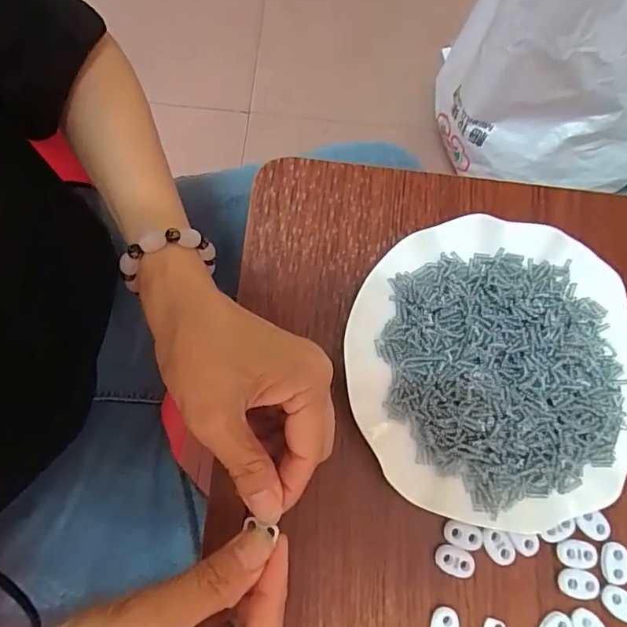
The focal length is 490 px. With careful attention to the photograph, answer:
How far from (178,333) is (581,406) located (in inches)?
9.41

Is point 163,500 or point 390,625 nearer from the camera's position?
point 390,625

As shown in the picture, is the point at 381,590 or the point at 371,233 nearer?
the point at 381,590

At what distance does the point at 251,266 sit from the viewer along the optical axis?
332 mm

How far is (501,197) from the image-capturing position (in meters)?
0.358

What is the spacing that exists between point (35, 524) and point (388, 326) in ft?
1.085

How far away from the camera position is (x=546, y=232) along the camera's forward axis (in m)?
0.326

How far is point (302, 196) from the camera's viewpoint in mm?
350

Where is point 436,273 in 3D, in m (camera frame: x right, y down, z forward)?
(0.079, -0.027, 0.321)

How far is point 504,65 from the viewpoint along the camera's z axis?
683 mm

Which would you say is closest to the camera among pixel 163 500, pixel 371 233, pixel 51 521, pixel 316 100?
pixel 371 233

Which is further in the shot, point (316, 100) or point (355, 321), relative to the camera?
point (316, 100)

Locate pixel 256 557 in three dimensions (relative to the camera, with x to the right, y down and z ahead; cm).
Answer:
(-2.7, 11.2, 22.9)

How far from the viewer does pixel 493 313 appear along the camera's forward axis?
1.043 feet

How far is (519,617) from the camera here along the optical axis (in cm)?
30.3

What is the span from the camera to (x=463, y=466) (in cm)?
29.9

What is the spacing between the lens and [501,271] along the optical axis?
0.323 m

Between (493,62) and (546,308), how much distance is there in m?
0.536

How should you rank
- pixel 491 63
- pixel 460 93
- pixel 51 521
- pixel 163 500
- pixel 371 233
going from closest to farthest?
pixel 371 233
pixel 51 521
pixel 163 500
pixel 491 63
pixel 460 93

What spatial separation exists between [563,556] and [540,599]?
0.093 ft

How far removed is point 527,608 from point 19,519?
373mm

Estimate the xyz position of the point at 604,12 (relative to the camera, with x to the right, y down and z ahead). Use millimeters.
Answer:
(359, -373, 609)

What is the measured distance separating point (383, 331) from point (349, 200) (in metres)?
0.102
